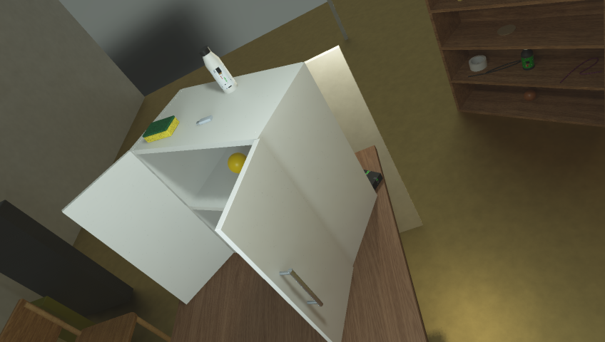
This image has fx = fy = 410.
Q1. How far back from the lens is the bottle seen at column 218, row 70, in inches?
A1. 42.2 inches

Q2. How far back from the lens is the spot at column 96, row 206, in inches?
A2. 45.2 inches

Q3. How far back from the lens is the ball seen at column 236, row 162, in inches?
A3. 49.7 inches

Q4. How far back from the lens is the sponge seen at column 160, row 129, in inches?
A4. 43.2 inches

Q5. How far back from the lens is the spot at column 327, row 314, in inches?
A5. 40.2 inches

